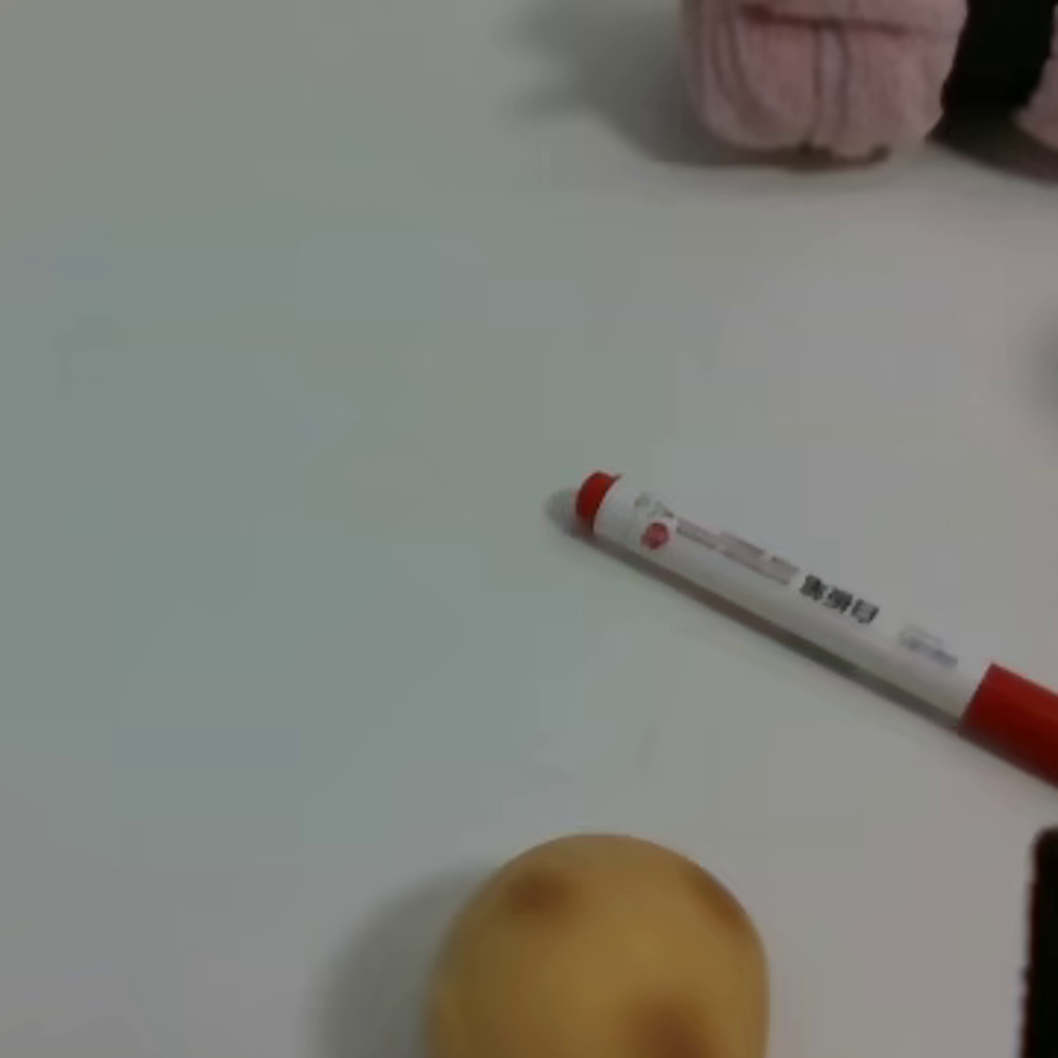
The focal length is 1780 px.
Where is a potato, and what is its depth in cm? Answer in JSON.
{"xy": [603, 988], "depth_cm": 33.3}
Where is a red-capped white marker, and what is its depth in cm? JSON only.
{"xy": [1027, 724], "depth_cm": 42.1}
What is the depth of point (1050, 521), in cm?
47.9
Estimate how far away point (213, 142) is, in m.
0.58
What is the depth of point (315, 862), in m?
0.41
